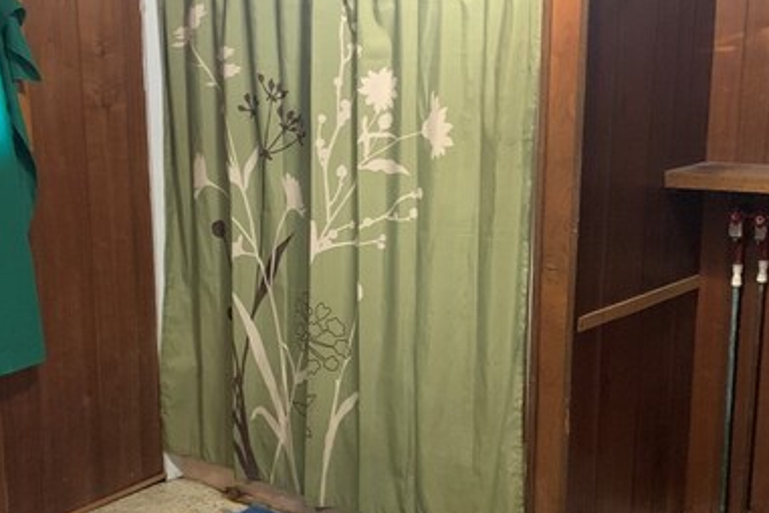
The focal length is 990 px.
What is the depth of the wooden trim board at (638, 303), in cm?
278.5
